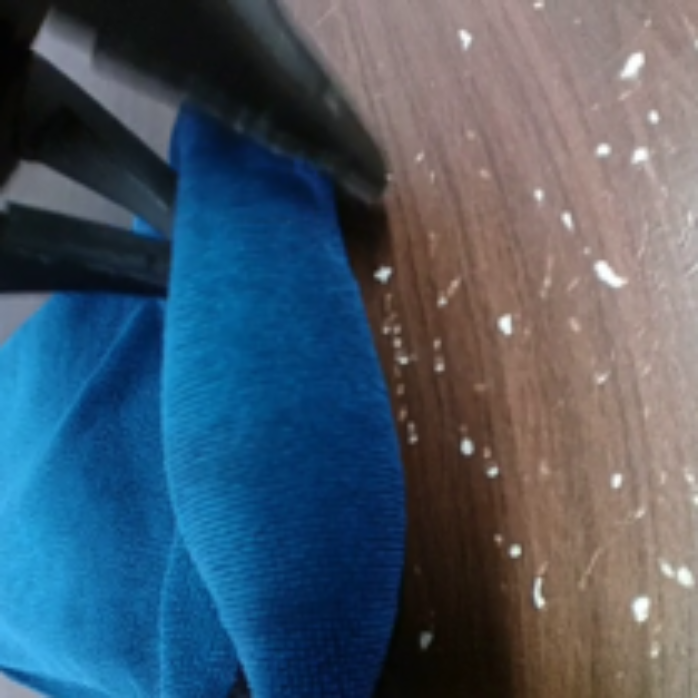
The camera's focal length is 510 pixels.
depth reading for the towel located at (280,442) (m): 0.073
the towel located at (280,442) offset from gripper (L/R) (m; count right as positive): -0.005
